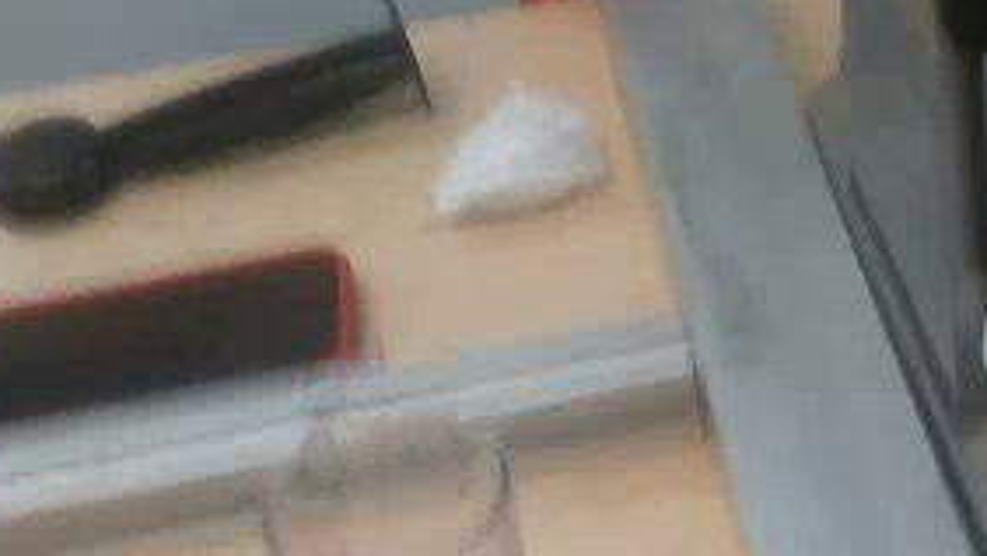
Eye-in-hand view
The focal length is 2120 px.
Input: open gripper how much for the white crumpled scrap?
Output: 4.9 centimeters
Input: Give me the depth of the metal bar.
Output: 55.2 centimeters
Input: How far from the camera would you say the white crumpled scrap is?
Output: 72.2 centimeters
